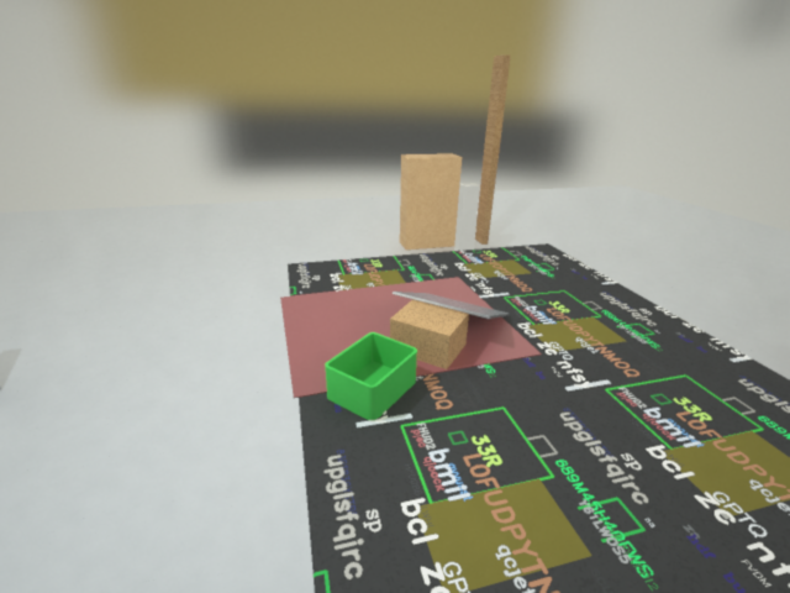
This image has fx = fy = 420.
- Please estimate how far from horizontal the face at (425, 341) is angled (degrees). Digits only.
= 90
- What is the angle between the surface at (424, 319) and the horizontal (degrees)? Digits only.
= 0
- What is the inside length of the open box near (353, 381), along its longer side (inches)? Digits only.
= 3
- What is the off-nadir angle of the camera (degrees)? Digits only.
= 64
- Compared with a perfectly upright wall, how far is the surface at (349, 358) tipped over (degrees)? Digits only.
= 1
